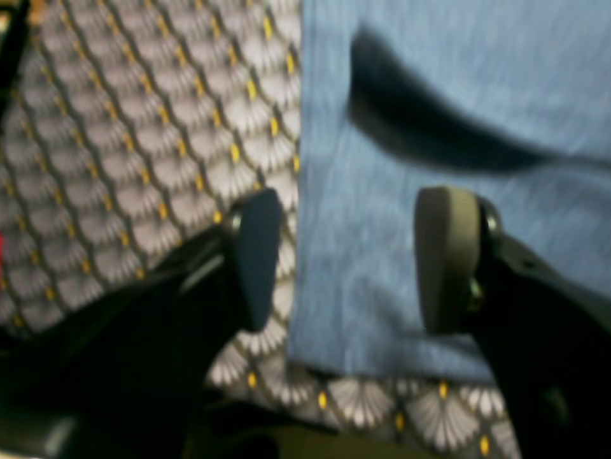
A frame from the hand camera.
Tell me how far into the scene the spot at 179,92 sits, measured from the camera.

237 mm

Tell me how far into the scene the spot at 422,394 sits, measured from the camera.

160 mm

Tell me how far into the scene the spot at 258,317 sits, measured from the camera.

99 mm

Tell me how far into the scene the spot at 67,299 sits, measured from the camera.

234 mm

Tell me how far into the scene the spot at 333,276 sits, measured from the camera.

185 mm

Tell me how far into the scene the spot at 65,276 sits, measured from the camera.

238 mm

